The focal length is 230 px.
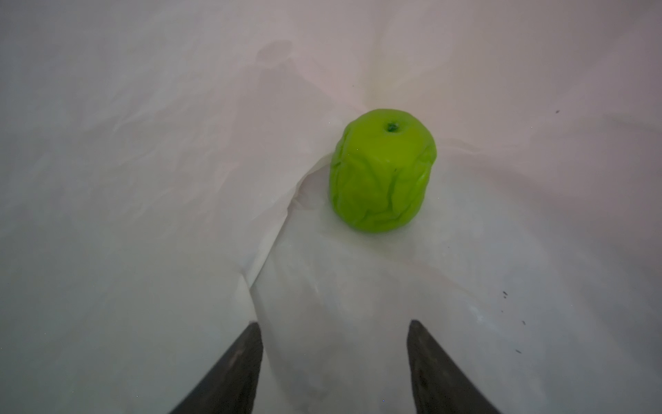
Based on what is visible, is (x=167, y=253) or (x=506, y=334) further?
(x=167, y=253)

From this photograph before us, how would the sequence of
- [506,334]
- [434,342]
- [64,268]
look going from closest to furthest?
[434,342], [506,334], [64,268]

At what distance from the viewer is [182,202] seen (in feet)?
0.664

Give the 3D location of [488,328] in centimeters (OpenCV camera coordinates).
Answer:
(9.2, 7.0, 13.7)

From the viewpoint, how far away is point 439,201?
0.193 meters

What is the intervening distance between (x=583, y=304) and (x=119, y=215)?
0.342 m

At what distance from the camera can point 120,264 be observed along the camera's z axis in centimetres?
16.9

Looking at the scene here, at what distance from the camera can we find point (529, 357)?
0.128m

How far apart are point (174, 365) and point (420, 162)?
179mm

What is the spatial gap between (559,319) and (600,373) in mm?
26

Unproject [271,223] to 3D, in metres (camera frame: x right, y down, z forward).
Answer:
(-0.049, 0.016, 0.186)

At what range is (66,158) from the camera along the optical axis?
0.778 ft

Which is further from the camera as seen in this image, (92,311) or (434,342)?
(92,311)

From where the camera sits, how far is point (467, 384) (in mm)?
63

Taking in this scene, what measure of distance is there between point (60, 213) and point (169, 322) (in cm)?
15.5

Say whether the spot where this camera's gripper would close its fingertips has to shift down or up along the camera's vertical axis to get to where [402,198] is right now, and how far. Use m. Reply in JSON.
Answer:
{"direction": "up", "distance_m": 0.052}

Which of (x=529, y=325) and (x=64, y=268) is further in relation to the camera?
(x=64, y=268)

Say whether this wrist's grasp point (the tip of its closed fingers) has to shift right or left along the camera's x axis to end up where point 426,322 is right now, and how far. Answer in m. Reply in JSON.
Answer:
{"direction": "right", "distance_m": 0.058}

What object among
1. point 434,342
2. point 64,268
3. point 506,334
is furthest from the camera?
point 64,268

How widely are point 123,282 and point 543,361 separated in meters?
0.264

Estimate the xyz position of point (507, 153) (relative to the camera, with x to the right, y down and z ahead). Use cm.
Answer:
(16.9, -4.4, 22.5)

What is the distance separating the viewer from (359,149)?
5.53 inches

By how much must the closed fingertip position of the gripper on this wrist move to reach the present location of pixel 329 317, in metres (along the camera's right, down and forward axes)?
(-0.001, 0.016, 0.049)

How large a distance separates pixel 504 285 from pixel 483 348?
43mm

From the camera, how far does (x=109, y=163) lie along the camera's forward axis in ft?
0.769

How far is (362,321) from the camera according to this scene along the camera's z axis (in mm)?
141

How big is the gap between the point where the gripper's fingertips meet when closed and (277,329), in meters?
0.060
